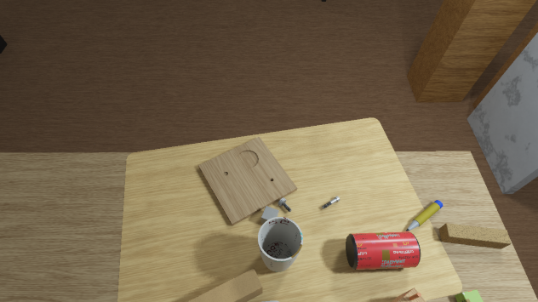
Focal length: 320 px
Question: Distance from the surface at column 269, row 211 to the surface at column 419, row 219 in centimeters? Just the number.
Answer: 31.2

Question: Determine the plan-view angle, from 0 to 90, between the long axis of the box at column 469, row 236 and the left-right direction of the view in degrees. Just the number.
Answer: 7

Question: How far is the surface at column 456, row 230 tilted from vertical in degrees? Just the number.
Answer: 90

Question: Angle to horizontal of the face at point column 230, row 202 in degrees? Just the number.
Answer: 0

